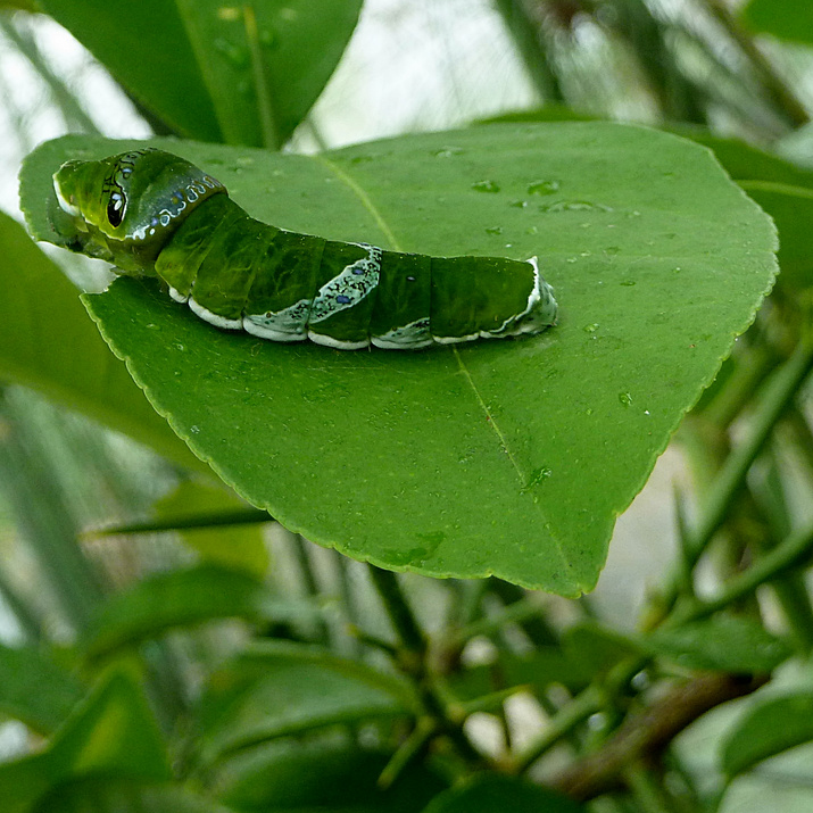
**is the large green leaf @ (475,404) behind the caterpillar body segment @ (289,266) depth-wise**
Nope.

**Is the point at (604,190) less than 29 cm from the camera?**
Yep.

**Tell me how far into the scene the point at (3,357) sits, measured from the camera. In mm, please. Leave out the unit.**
195

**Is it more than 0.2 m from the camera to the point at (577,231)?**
Nope.

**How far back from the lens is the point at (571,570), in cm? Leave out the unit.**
11.4

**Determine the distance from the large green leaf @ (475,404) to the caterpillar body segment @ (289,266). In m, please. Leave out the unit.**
0.028

